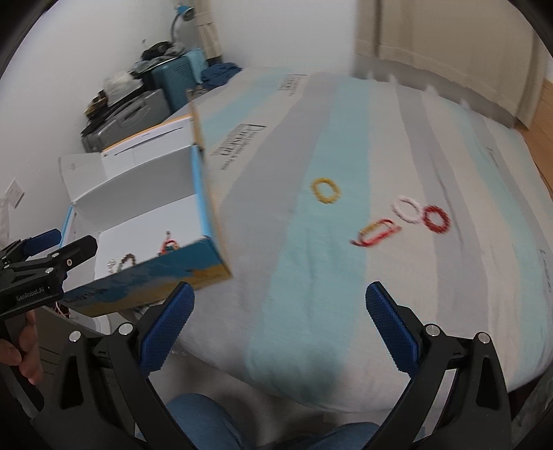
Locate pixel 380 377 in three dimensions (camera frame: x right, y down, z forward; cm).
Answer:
(14.2, 21.9, 22.7)

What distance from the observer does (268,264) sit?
1.129 ft

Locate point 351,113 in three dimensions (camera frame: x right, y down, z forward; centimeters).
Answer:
(25.9, -42.2, 68.8)

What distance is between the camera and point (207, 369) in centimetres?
66.6

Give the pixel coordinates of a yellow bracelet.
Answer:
(325, 190)

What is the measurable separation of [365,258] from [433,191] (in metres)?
0.287

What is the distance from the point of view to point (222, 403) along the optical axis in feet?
1.907

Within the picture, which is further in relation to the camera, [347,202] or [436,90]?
[436,90]

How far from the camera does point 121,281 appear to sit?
0.747 ft

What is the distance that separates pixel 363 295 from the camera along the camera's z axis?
0.988ft

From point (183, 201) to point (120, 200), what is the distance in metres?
0.155

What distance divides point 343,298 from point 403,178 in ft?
1.129

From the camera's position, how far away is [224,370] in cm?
26.6

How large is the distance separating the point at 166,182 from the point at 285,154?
0.299 metres

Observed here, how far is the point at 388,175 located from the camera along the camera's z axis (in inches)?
18.28

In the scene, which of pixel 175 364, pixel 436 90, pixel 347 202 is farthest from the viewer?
pixel 436 90

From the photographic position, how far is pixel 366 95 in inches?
30.92

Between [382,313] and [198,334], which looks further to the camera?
[198,334]
